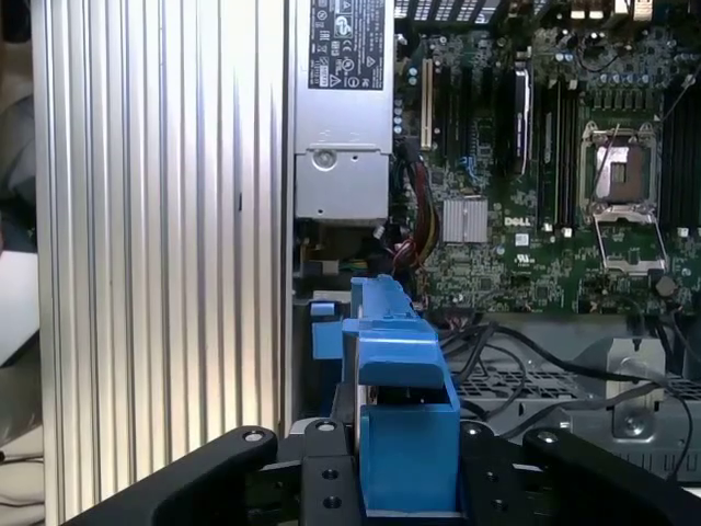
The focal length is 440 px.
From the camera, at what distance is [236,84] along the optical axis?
454 mm

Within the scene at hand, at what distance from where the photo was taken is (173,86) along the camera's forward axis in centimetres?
45.2

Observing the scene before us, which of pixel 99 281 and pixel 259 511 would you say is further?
pixel 99 281

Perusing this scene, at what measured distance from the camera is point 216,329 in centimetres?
46.4

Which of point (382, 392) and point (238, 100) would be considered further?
point (238, 100)

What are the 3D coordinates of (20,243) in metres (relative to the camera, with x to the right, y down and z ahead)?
(-0.417, -0.032, 0.543)

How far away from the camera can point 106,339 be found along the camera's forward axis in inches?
18.26

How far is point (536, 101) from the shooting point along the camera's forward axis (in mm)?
421

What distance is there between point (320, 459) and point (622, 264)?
447 mm

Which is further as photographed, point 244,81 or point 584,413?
point 244,81

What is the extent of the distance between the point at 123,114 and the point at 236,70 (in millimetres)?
128

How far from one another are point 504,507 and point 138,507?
0.07 m

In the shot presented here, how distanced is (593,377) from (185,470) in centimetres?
37.8

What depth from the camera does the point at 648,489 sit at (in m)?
0.08

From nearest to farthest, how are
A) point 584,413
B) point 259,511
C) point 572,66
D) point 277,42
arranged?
point 259,511, point 584,413, point 572,66, point 277,42

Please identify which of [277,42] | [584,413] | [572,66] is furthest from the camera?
[277,42]

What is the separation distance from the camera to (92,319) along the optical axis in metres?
0.46

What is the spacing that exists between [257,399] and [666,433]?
38.1 centimetres

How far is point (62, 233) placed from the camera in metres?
0.46

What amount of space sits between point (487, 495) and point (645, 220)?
44.6 centimetres

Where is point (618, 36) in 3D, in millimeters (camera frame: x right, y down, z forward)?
(266, -230, 424)

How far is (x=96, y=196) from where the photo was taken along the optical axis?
17.99 inches

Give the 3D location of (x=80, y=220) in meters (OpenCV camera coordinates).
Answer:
(-0.287, -0.051, 0.459)
